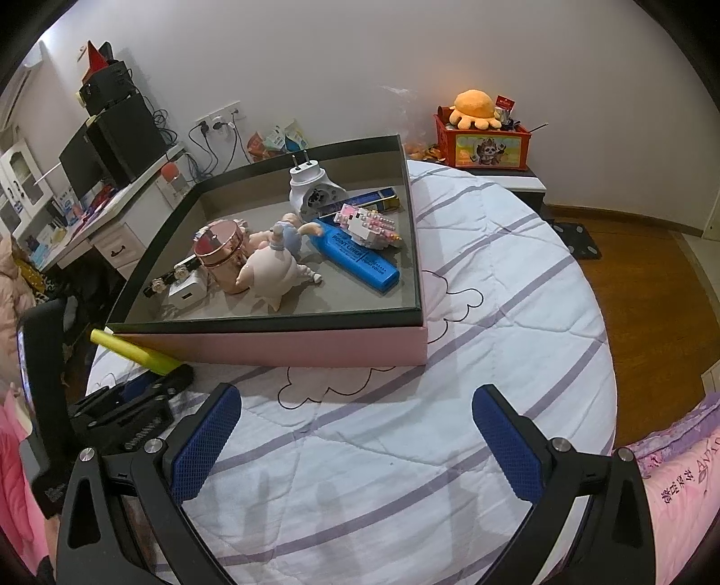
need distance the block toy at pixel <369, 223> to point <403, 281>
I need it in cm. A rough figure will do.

Straight-line distance, the block toy at pixel <369, 223> to point <403, 281>: 5 cm.

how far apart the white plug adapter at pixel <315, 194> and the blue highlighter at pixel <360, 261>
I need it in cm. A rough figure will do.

A string stretched from the white plug adapter at pixel <315, 194> to the blue highlighter at pixel <360, 261> would measure 10 cm.

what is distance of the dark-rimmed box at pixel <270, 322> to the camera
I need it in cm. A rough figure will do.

The camera is separated from the dark-rimmed box at pixel <270, 322> by 15 cm.

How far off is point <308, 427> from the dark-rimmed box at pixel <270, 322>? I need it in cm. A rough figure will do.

The straight-line distance between the dark-rimmed box at pixel <270, 322> and point <308, 427> is 7 cm.

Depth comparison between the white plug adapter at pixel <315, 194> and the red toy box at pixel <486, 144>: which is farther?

Between the white plug adapter at pixel <315, 194> and the red toy box at pixel <486, 144>, the object deeper in the scene is the red toy box.

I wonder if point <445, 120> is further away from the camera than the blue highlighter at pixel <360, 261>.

Yep.

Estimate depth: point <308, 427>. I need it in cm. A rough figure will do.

The estimated depth of point <308, 427> from the camera is 16 cm.

